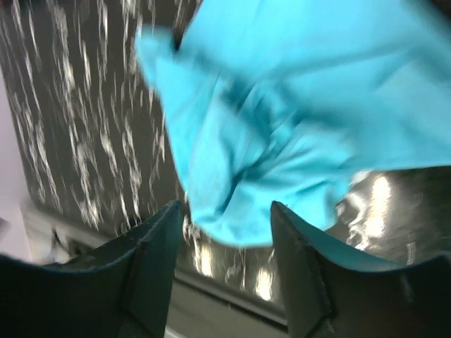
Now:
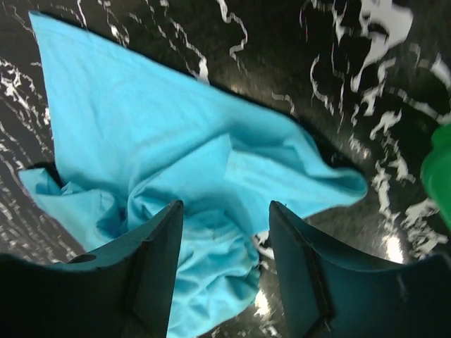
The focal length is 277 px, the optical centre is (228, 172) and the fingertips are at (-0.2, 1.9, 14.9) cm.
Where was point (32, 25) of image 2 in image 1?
out of view
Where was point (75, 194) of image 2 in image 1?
[188, 70]
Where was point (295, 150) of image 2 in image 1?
out of view
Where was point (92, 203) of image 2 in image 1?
[207, 82]
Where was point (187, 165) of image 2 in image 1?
[329, 76]
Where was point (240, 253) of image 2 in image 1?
[350, 172]
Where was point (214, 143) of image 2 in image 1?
[377, 60]
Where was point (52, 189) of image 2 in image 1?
[166, 59]
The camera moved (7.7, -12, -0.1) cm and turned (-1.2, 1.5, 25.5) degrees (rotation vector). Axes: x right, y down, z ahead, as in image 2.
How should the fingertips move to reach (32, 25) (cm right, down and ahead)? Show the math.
In image 1: out of view, so can't triangulate
Depth by eye ≈ 24.5 cm
Right of the camera ≈ -17.6 cm
Down from the camera ≈ -13.1 cm
From the fingertips = (right, down, depth) - fingertips = (-17.6, -13.1, 24.5) - (-0.2, 1.9, 14.9) = (-17.4, -15.0, 9.6) cm
If I closed now, would that point be between the fingertips? no
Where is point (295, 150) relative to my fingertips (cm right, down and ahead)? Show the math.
In image 1: out of view, so can't triangulate
Depth by eye ≈ 20.0 cm
Right of the camera = (x - centre x) * depth / focal length = (295 - 228) * 20.0 / 277 = 4.8 cm
Down from the camera = (y - centre y) * depth / focal length = (150 - 172) * 20.0 / 277 = -1.6 cm
From the fingertips = (right, down, depth) - fingertips = (4.8, -1.6, 20.0) - (-0.2, 1.9, 14.9) = (5.0, -3.5, 5.1) cm
If I closed now, would that point be between the fingertips? no
